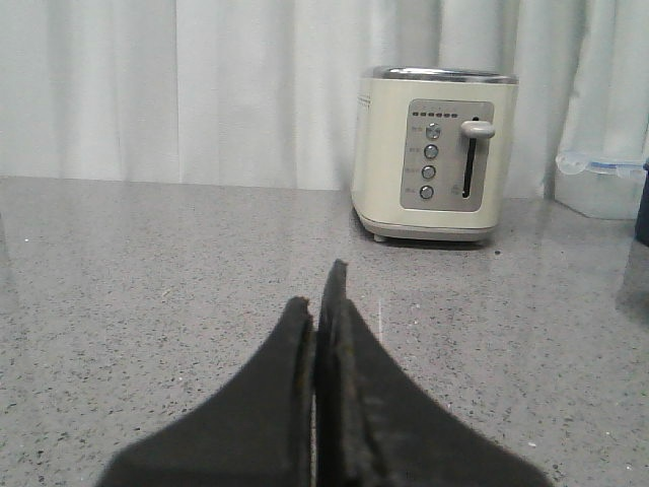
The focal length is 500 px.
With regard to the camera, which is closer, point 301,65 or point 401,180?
point 401,180

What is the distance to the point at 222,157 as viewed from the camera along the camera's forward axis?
76.2 centimetres

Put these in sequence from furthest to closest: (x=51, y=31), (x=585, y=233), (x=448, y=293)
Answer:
(x=51, y=31) > (x=585, y=233) > (x=448, y=293)

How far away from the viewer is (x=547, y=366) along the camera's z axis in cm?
31.6

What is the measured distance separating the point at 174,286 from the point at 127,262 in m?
0.076

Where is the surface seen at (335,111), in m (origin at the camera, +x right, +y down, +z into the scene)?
(0.015, -0.164, 0.741)

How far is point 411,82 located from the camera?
47.1 centimetres

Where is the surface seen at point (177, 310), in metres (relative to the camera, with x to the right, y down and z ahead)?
(-0.109, 0.066, 0.368)

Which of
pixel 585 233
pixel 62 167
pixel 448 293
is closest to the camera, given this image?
pixel 448 293

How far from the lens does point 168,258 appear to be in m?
0.469

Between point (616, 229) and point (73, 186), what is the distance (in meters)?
0.740

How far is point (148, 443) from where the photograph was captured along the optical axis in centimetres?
6.1

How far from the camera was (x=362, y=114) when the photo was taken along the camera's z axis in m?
0.562

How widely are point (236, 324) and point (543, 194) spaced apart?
599 mm

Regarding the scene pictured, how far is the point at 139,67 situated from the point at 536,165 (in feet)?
1.999

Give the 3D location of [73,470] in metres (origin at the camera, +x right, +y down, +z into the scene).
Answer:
(-0.110, 0.109, 0.219)

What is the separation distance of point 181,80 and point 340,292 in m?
0.673

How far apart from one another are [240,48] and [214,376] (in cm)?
54.2

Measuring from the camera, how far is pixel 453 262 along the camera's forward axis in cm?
49.0

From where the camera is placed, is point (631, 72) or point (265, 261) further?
point (631, 72)

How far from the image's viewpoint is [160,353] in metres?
0.312

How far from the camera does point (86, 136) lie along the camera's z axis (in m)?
0.751

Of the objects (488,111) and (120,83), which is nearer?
(488,111)
